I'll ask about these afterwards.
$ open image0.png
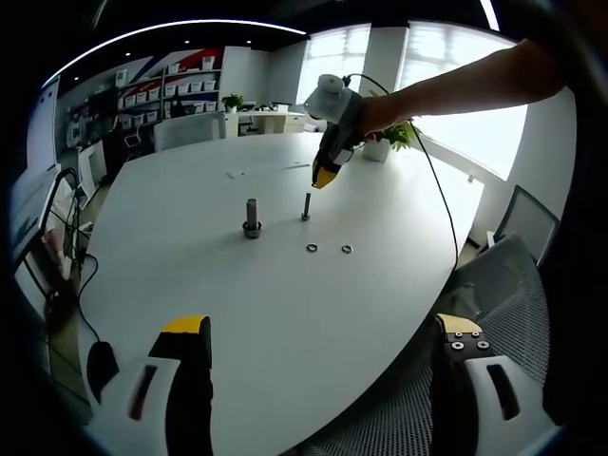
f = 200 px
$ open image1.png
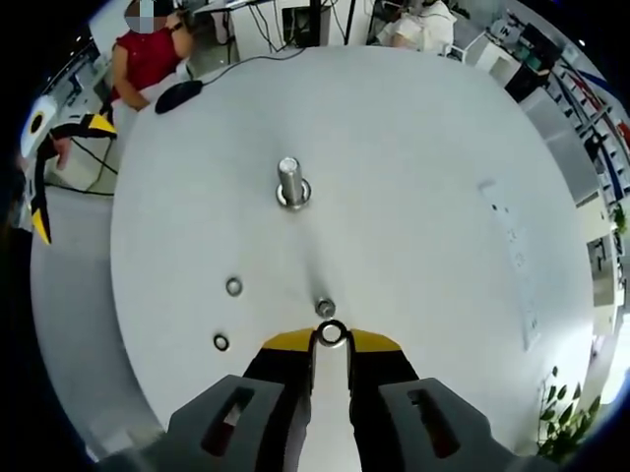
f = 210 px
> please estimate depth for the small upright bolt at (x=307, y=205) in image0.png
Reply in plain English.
The camera is separated from the small upright bolt at (x=307, y=205) in image0.png by 40.8 cm.
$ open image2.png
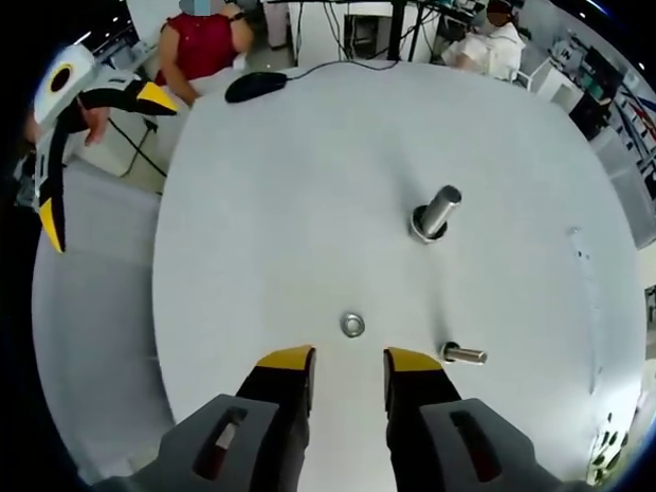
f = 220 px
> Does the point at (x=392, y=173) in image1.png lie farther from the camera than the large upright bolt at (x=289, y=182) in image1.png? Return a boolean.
true
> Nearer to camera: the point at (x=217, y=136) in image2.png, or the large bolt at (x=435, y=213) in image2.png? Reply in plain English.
The point at (x=217, y=136) in image2.png and the large bolt at (x=435, y=213) in image2.png differ in depth, and the closer of them is the large bolt at (x=435, y=213) in image2.png.
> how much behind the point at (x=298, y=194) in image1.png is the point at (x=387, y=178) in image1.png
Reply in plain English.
The depth of the point at (x=387, y=178) in image1.png exceeds that of the point at (x=298, y=194) in image1.png by 4.5 cm.
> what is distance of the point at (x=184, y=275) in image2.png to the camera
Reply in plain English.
From the lens, the point at (x=184, y=275) in image2.png is about 20.6 cm away.
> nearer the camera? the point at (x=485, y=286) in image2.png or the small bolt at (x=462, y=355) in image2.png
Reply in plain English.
Between the small bolt at (x=462, y=355) in image2.png and the point at (x=485, y=286) in image2.png, the nearer to the camera turns out to be the small bolt at (x=462, y=355) in image2.png.
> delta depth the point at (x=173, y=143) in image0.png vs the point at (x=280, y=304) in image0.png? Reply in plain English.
Taking the point at (x=280, y=304) in image0.png as the reference, the point at (x=173, y=143) in image0.png is farther away by 56.3 cm.
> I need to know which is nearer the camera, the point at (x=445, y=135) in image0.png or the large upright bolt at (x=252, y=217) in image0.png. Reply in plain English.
Comparing the point at (x=445, y=135) in image0.png and the large upright bolt at (x=252, y=217) in image0.png, the smaller distance from the camera belongs to the large upright bolt at (x=252, y=217) in image0.png.
